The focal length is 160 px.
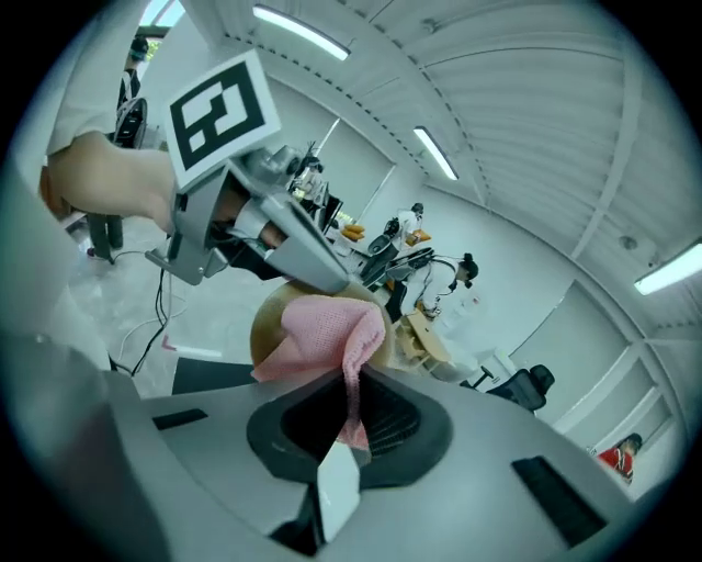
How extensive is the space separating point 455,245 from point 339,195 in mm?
2822

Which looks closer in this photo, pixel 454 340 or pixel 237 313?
pixel 237 313

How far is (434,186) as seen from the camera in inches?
139.91

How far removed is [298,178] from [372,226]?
7.580 ft

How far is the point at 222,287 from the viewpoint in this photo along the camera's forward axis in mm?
1271

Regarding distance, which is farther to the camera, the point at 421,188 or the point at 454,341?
the point at 421,188

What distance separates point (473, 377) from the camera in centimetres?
203.0

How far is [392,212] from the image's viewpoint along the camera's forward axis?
13.827 feet

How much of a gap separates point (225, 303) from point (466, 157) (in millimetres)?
3454

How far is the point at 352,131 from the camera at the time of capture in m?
2.738

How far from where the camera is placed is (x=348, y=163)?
3.187 m

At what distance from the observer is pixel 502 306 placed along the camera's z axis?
2.213 meters

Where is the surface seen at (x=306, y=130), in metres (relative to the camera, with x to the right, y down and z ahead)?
(-0.935, -2.945, 2.487)

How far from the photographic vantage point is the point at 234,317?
1.138m

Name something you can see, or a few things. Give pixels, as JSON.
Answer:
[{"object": "bowl", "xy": [265, 326]}, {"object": "cloth", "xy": [326, 333]}]

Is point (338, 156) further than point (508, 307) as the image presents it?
Yes

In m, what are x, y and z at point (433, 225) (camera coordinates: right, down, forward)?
(1.832, -1.295, 3.518)

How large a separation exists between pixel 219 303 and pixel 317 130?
3478mm
